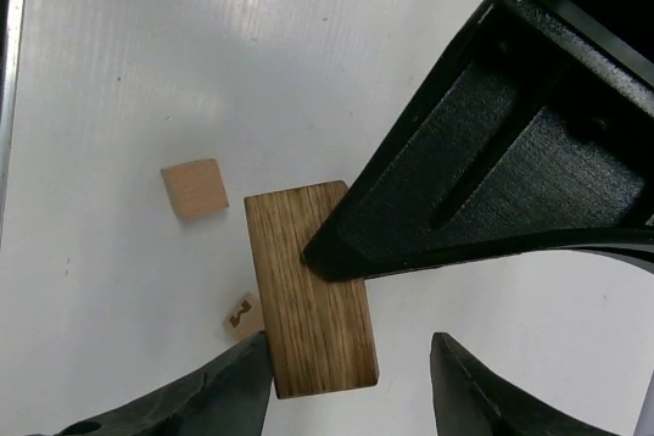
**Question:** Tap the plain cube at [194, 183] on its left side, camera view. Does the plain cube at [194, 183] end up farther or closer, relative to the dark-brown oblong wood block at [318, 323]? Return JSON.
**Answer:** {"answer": "closer"}

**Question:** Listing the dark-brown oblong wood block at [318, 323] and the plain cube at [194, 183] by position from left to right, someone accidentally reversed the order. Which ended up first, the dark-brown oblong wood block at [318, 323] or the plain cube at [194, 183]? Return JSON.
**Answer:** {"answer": "the dark-brown oblong wood block"}

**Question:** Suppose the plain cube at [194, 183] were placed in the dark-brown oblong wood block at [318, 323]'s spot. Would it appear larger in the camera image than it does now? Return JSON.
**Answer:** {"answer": "yes"}

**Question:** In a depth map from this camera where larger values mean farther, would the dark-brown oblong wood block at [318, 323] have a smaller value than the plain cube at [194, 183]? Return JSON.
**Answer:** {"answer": "yes"}

